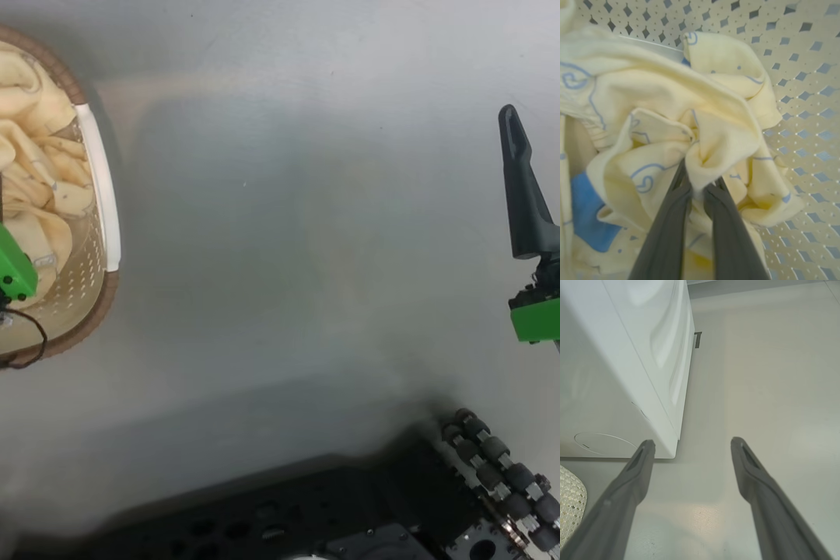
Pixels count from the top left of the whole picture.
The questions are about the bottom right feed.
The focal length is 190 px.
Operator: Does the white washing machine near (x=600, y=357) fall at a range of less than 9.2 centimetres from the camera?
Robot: No
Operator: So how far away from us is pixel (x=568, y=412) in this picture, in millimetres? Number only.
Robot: 246
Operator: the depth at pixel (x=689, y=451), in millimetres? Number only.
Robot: 405
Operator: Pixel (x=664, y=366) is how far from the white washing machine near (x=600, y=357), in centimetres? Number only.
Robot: 15.2
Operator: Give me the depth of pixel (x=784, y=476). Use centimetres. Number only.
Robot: 35.2
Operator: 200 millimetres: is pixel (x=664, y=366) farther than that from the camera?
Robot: Yes
